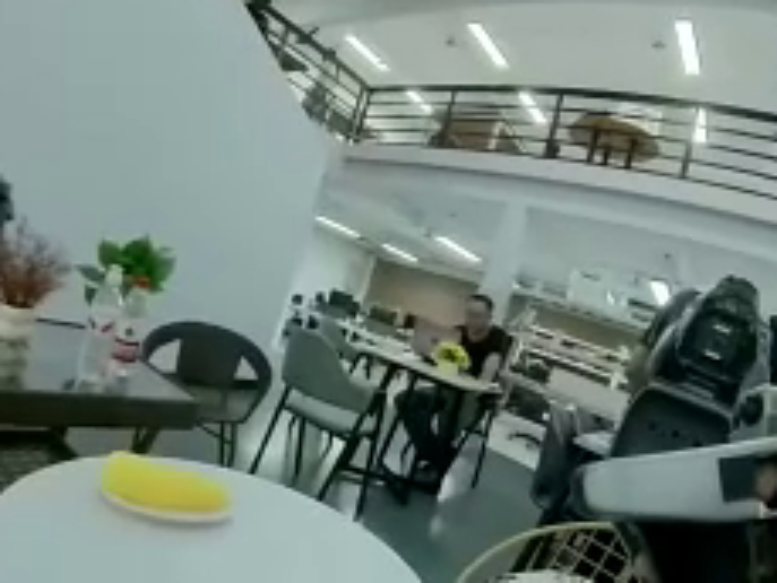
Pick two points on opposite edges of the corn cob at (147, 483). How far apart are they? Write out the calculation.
Real span ≈ 15.6 cm
Edges: (102, 469), (224, 509)
Span in the image = sqrt((224 - 102)^2 + (509 - 469)^2) = 128 px
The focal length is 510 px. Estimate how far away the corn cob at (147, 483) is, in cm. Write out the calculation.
Distance = focal length * real span / span in the image = 510 * 15.6 / 128 = 62.2 cm
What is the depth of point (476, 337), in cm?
319.8
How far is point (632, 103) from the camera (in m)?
4.12
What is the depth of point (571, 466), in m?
1.86
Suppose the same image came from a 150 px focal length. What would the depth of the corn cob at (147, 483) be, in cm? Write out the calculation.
Distance = focal length * real span / span in the image = 150 * 15.6 / 128 = 18.3 cm
